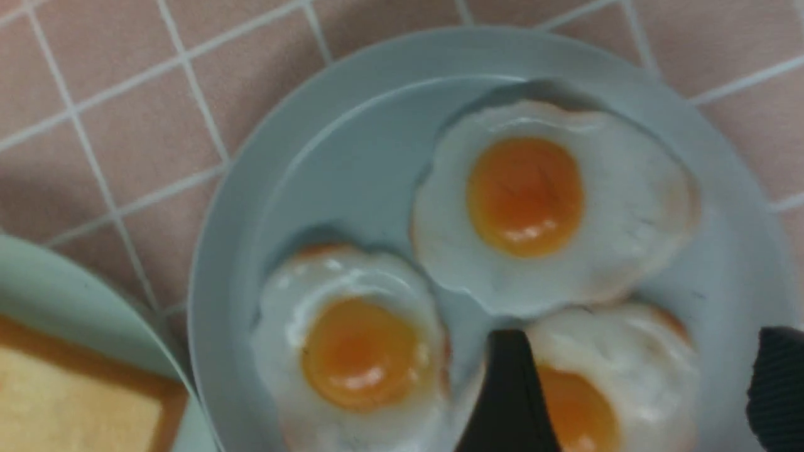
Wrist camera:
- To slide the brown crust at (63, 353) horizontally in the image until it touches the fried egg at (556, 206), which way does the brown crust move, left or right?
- Right.
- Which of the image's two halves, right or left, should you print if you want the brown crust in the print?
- Left.
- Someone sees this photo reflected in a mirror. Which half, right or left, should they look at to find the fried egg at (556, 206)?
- Left.
